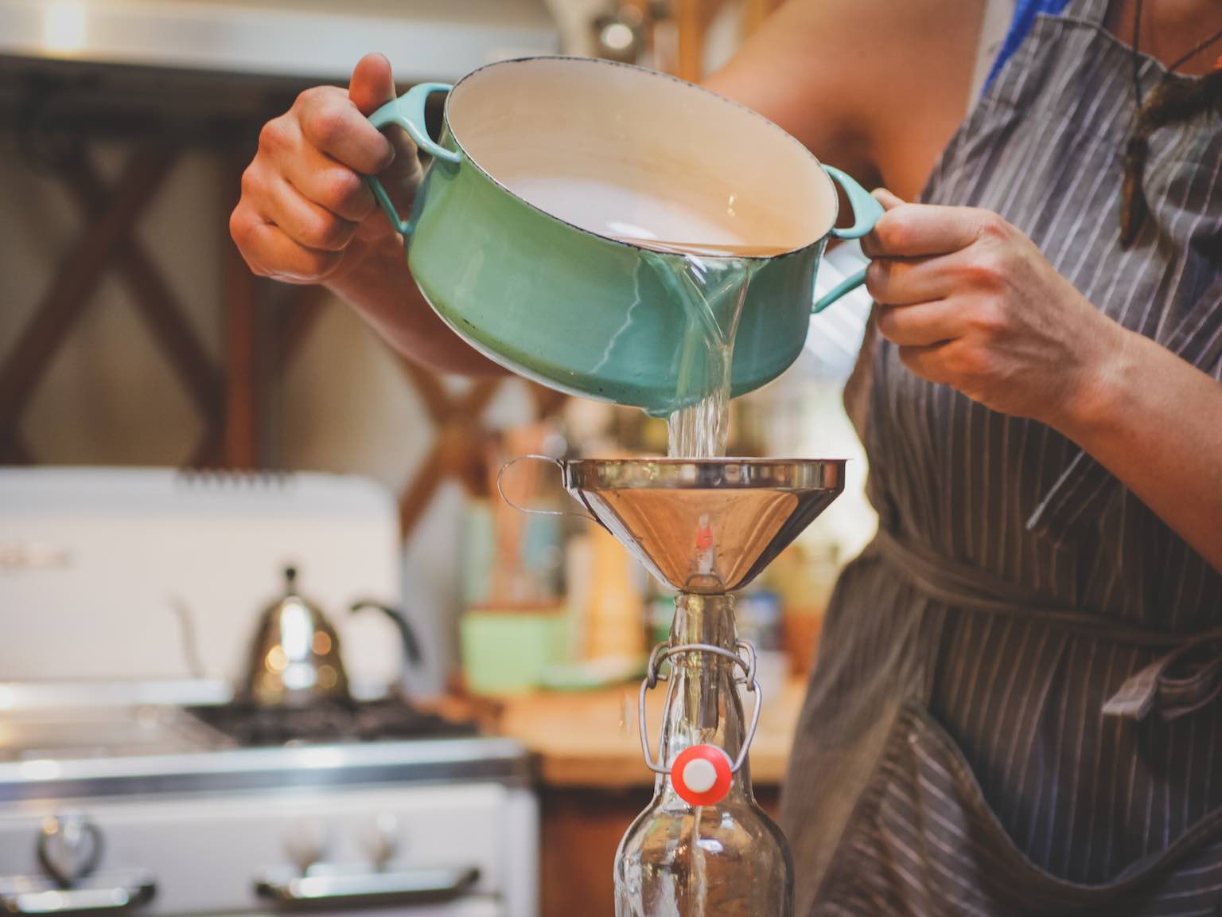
### Estimate the true distance between the mint green enamel pot @ [605, 190] and the metal clasp on bottle @ [746, 680]. I need it in metres.
about 0.33 metres

### what is distance of the mint green enamel pot @ [605, 190] to the camera
I need it in metres.
about 1.29 metres

### Distance of pixel [1208, 669] relative to the metal funnel @ [704, 513]? I need it in metres.
about 0.39 metres

### For this image, determine the depth of the metal clasp on bottle @ [746, 680]. I need it in metres.
about 1.14 metres

### How far back from the lens is the metal funnel @ [704, 513]? I need it in metres.
about 1.09 metres

### Measure how far pixel [1142, 576] and pixel [690, 293] are from each other. I need it in metres.
about 0.37 metres

